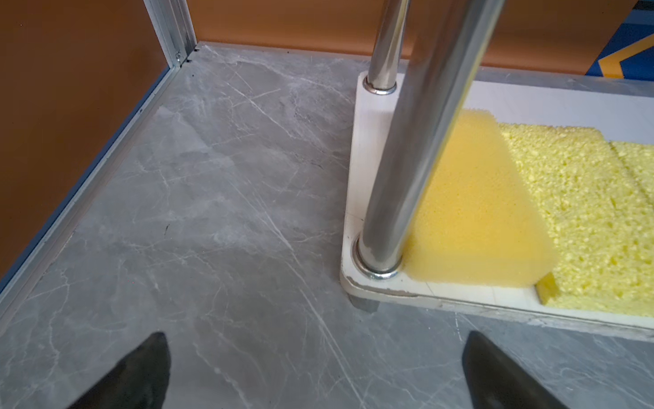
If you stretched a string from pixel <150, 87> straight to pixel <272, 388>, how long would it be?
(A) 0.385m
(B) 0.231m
(A) 0.385m
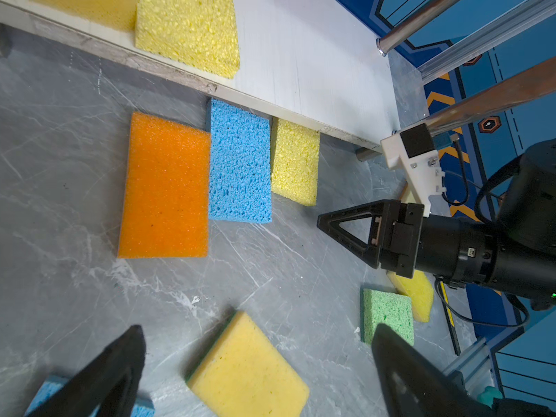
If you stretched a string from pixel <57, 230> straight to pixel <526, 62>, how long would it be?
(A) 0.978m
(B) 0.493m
(A) 0.978m
